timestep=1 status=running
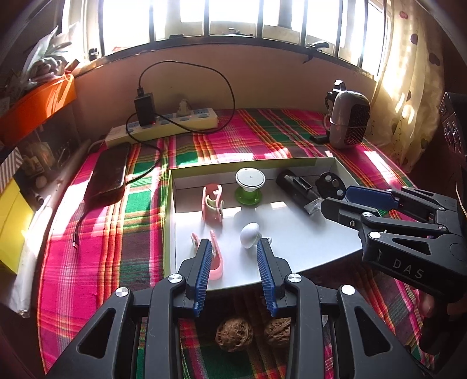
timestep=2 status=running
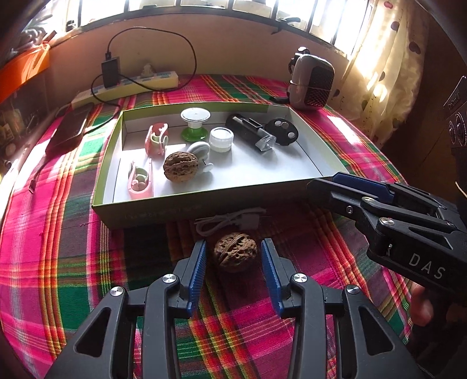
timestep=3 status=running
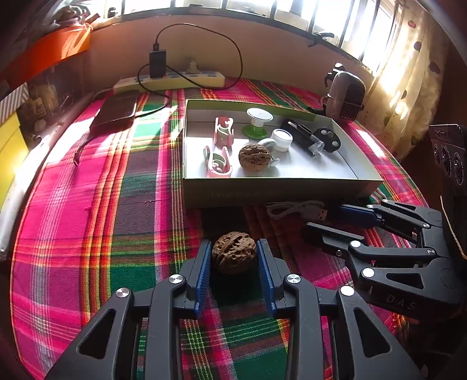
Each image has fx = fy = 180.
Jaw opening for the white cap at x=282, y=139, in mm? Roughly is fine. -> Around 27 mm across.
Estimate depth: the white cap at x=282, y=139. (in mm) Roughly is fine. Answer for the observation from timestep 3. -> About 206 mm.
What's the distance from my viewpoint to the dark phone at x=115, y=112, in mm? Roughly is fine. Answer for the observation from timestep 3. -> Approximately 214 mm.
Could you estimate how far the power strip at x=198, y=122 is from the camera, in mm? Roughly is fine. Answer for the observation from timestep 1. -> Estimated at 346 mm.
